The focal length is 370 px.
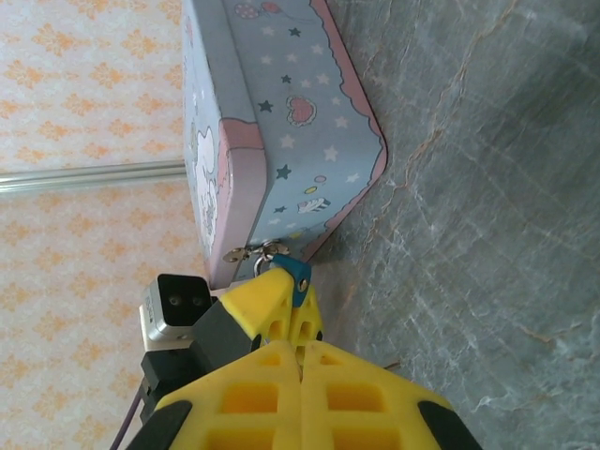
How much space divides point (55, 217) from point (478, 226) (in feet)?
3.034

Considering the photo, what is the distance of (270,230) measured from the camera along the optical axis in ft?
0.652

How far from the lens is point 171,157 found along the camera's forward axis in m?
0.911

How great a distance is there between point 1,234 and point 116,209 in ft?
0.744

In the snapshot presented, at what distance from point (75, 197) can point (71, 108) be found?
23.7 centimetres

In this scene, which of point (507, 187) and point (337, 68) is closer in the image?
point (507, 187)

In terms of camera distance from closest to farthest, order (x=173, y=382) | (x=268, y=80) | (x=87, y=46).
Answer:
(x=268, y=80) < (x=173, y=382) < (x=87, y=46)

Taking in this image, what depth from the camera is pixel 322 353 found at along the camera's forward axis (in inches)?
3.26

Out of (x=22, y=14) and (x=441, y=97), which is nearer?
(x=441, y=97)

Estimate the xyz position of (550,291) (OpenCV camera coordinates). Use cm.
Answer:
(7.2, 2.0, 10.6)

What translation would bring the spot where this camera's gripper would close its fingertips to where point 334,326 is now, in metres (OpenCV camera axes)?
(0.021, 0.039, 0.166)

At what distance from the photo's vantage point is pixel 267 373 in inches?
2.88

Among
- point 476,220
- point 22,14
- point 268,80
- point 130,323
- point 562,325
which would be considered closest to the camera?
point 562,325

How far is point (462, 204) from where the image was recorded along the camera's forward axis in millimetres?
133

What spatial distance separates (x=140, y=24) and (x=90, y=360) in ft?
2.045

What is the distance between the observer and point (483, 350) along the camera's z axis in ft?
0.436

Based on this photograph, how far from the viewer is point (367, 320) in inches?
8.37

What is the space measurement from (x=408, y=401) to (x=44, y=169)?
982 millimetres

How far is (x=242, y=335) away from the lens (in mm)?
185

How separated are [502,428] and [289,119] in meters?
0.145

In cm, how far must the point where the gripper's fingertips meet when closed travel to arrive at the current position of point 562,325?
7.5

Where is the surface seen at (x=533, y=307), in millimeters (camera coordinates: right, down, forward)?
(71, 26, 111)

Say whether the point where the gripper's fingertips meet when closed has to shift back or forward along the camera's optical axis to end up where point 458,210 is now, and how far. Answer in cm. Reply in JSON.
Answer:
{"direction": "forward", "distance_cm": 4.1}

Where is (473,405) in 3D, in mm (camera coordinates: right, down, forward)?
(66, 71, 141)

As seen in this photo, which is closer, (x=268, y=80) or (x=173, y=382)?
(x=268, y=80)

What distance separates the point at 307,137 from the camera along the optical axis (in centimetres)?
15.9

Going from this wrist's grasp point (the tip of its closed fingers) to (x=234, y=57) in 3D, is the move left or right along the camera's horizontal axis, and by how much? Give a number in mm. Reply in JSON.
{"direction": "left", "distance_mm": 32}
